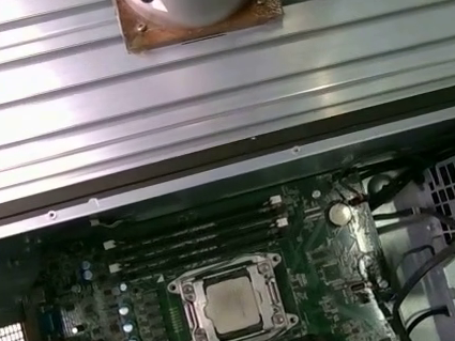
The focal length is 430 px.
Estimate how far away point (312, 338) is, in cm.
37.4
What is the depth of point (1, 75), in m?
0.41
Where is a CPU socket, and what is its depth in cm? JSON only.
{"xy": [234, 310], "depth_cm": 36.9}
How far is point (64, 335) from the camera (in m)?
0.37
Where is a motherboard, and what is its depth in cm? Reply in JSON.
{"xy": [153, 312], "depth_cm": 36.9}
